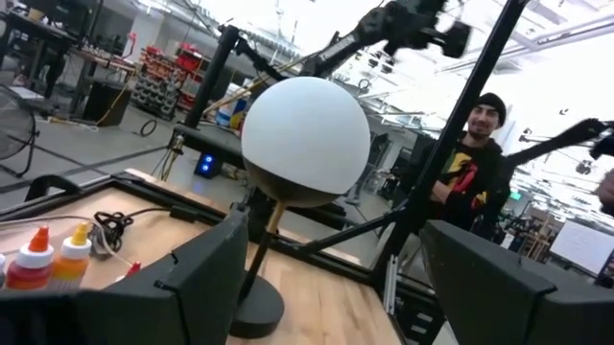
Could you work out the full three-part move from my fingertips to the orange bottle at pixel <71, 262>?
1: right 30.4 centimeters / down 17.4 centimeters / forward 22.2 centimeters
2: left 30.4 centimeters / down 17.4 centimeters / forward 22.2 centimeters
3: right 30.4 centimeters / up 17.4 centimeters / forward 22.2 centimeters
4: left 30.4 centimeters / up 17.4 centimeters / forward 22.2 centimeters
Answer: 2
